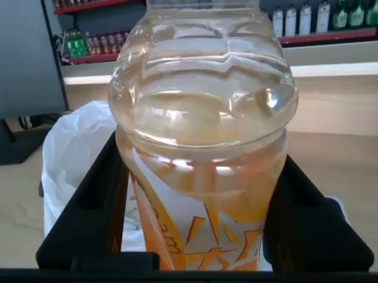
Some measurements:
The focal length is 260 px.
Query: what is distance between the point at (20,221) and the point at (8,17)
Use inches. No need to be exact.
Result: about 18 in
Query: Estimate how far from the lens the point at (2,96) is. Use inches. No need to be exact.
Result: about 25 in
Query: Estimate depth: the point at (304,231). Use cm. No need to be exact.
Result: about 7 cm
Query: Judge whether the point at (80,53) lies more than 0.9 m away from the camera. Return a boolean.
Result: true
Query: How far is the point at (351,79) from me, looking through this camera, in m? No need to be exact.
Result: about 0.49 m
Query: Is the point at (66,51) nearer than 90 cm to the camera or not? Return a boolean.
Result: false
